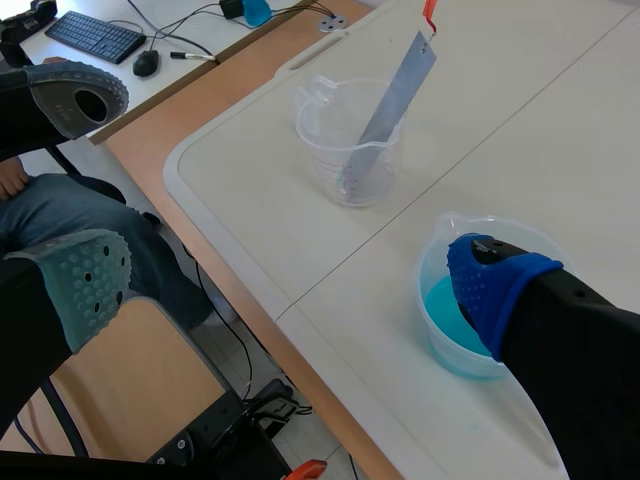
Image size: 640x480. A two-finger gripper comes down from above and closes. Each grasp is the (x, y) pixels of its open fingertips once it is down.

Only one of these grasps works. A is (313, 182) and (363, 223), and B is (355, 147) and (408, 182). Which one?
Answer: B

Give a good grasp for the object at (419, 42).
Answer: [[348, 91], [451, 68]]

